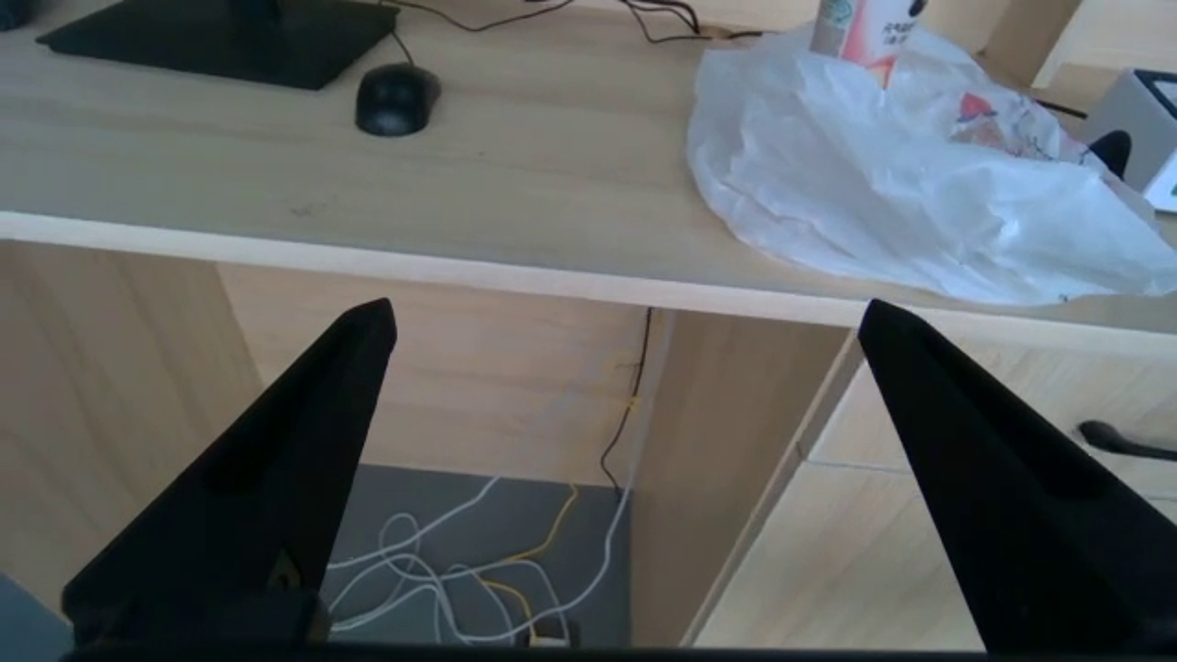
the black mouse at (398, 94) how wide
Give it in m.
About 0.052 m
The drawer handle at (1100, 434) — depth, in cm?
About 39.3 cm
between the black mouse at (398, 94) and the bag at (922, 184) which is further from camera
The black mouse
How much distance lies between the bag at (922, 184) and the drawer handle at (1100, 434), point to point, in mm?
About 254 mm
